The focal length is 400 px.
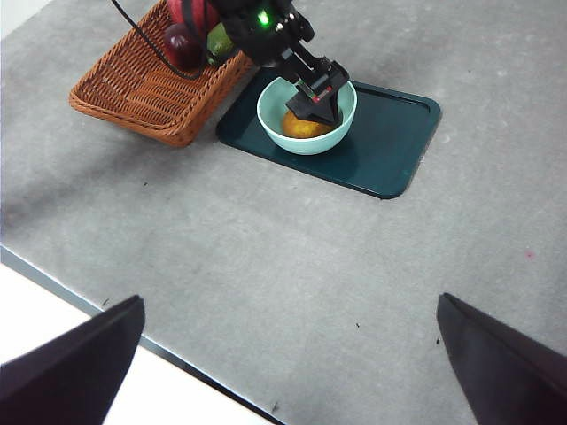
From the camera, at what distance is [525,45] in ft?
1.826

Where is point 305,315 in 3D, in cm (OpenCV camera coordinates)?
(1.5, 10.5, 40.2)

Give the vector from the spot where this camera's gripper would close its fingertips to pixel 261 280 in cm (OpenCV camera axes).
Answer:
(-3.2, 4.5, 30.5)

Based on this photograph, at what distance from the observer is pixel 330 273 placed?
42.2 centimetres

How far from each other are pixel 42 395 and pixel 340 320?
1.110ft

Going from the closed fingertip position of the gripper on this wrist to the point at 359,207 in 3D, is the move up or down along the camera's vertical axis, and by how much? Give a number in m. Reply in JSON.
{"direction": "up", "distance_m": 0.034}

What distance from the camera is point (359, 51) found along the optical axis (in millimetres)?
595

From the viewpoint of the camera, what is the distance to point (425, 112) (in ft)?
1.684

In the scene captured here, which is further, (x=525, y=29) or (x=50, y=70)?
(x=50, y=70)

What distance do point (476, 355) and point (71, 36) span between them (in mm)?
837

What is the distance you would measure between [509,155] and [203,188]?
0.369 metres

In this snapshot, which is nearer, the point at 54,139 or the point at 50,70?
the point at 54,139

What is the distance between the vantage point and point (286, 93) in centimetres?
50.9

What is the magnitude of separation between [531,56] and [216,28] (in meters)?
0.436

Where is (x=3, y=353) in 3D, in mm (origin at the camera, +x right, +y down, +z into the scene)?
(-309, 154, 428)

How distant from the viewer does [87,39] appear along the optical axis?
2.322ft

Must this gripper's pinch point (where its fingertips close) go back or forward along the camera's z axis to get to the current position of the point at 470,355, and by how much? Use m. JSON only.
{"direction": "back", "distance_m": 0.020}

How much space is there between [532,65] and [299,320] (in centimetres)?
45.7

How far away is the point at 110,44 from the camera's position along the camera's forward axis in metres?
0.690

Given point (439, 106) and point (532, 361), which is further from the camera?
point (439, 106)

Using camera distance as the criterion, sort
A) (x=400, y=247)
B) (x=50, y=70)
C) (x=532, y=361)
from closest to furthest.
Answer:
(x=532, y=361)
(x=400, y=247)
(x=50, y=70)

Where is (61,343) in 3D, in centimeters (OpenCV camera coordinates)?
(-5.2, 3.0, 9.1)

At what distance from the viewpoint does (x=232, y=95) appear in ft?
1.921

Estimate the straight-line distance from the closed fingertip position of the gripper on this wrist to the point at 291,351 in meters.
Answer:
0.284

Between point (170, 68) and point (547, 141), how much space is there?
508 mm

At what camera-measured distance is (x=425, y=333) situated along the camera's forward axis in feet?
1.243

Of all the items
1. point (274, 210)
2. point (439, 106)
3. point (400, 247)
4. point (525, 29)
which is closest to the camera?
point (400, 247)
